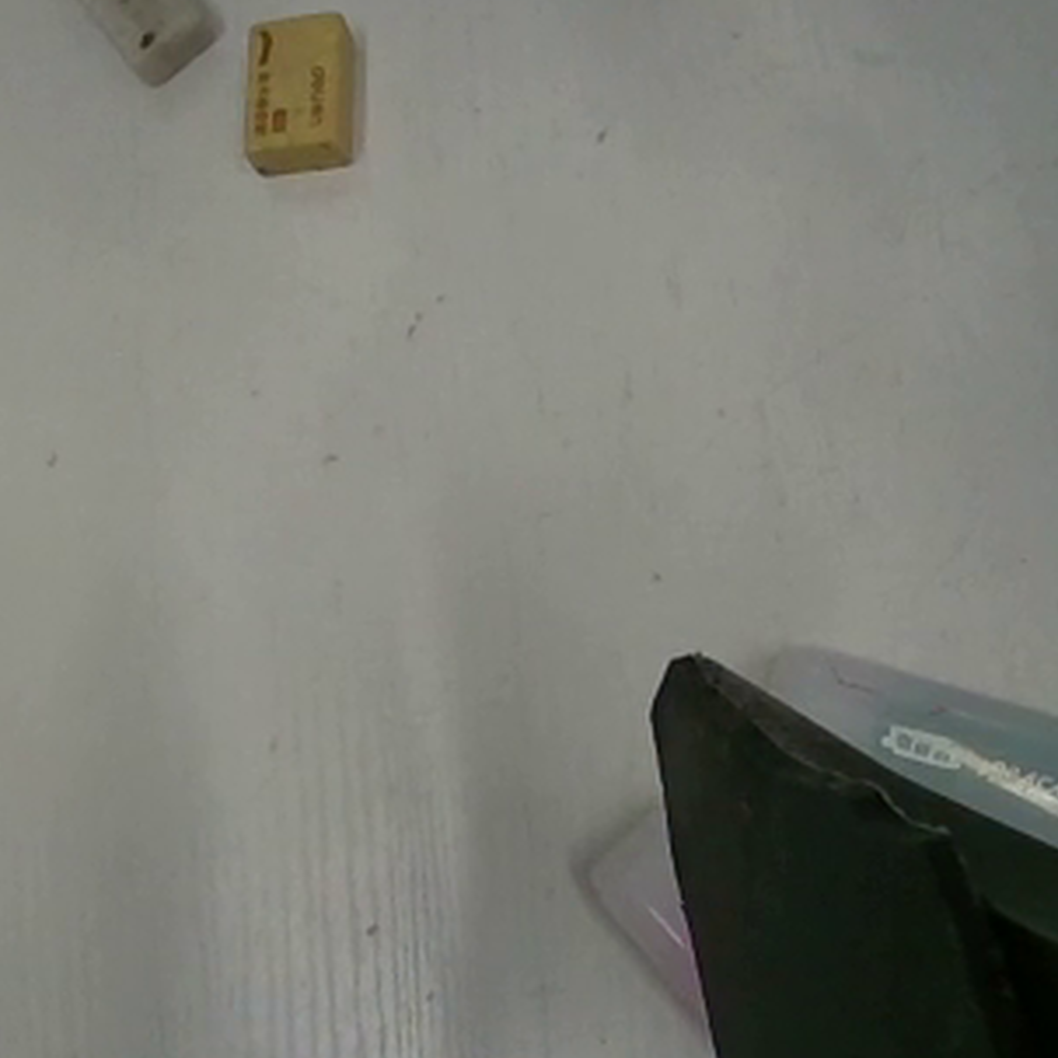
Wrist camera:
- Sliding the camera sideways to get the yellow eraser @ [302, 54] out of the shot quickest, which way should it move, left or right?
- right
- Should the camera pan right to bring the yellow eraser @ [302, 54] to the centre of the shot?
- no
